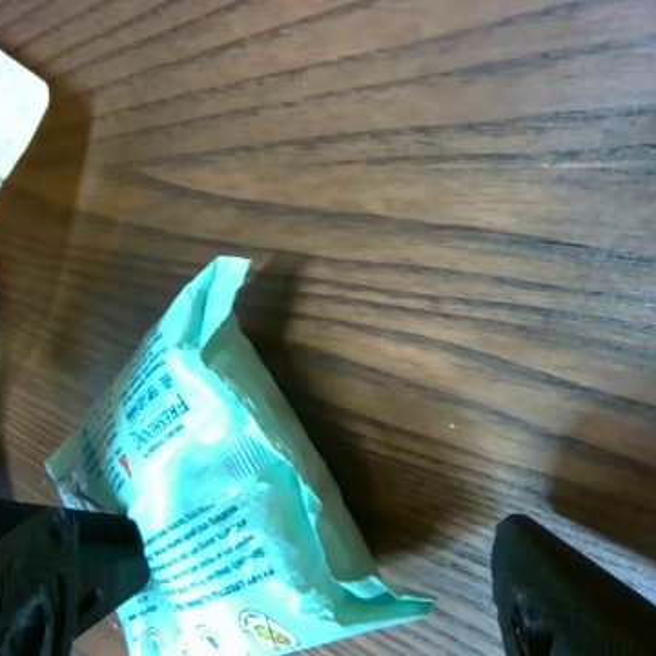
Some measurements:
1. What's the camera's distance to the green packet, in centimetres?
12.9 centimeters
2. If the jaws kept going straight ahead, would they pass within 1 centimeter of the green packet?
No
